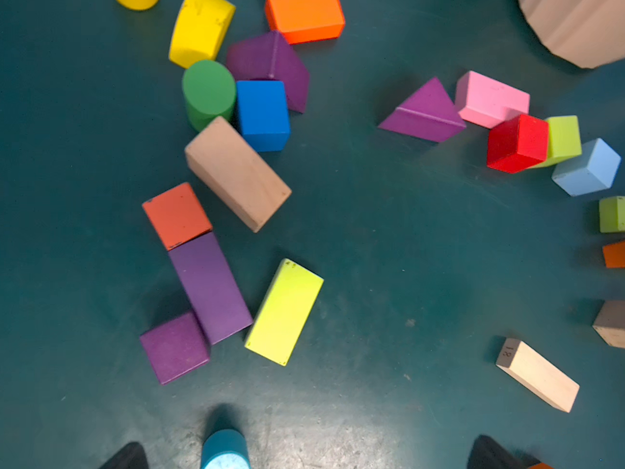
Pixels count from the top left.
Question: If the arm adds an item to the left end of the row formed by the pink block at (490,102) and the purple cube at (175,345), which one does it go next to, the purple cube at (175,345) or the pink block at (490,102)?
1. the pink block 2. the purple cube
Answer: 2.

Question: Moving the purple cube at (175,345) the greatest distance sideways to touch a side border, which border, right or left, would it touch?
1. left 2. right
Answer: 2.

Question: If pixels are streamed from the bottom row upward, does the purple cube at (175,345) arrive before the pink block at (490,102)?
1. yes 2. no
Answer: 1.

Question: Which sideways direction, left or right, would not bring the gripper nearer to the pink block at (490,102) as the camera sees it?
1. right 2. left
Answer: 2.

